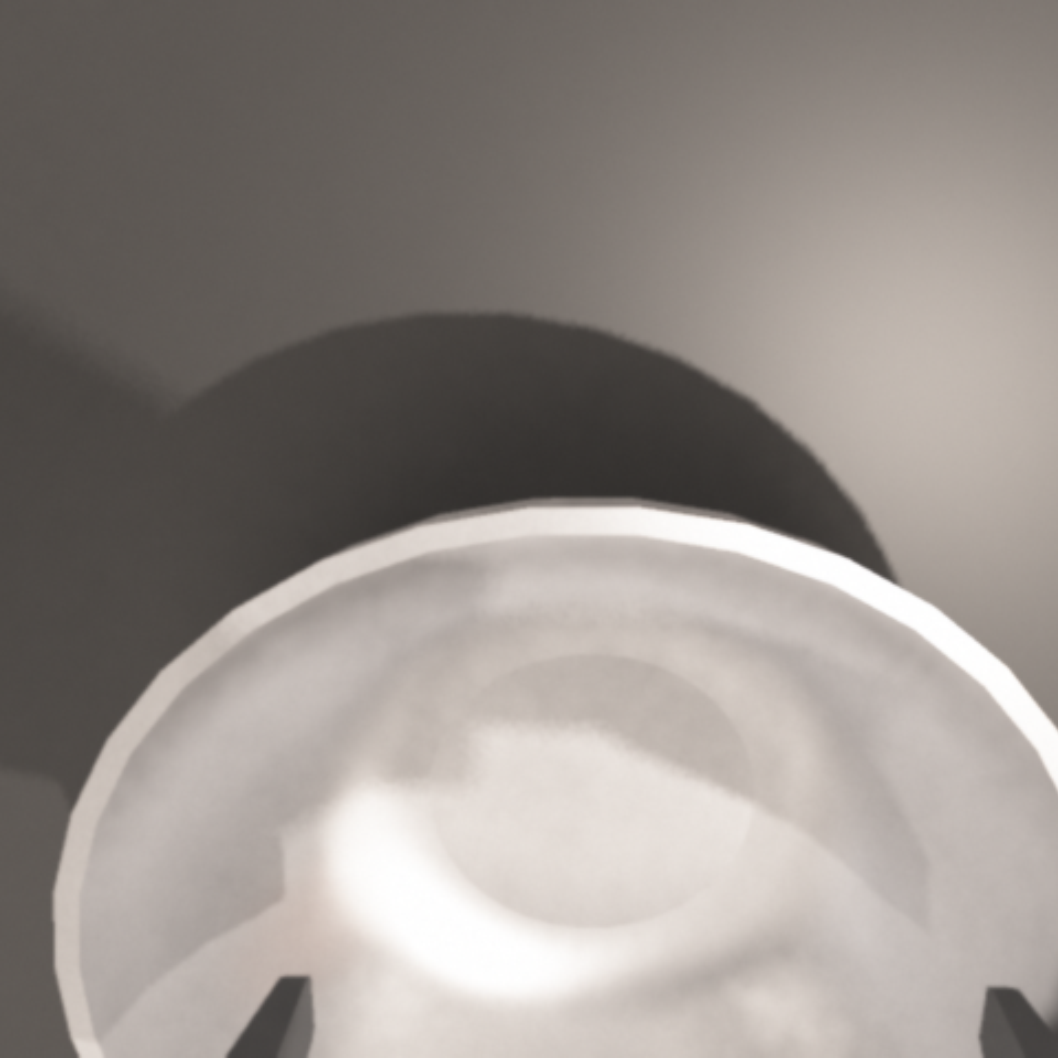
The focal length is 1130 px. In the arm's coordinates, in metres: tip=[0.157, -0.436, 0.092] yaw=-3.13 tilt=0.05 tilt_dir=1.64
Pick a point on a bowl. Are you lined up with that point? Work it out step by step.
Bowl: pixel (585, 810)
Where the gripper would land: (641, 842)
Gap right in the image ≈ -0.009 m
Gap up in the image ≈ 0.006 m
Image right, in the arm's axes = (cos(yaw), sin(yaw)) = (cos(-3.13), sin(-3.13)) = (-1.000, -0.012)
Image up, in the arm's axes = (-sin(yaw), cos(yaw)) = (0.012, -1.000)
Move = gap right × image right + gap up × image up = -0.009 × (-1.000, -0.012) + 0.006 × (0.012, -1.000) = (0.009, -0.006) m
Target = tip + move = (0.157, -0.436) + (0.009, -0.006) = (0.166, -0.442) m
Distance to move = √(0.009² + (-0.006)²) = 0.011 m
Lined up (within 0.02 m)? 0.011 < 0.02, so yes
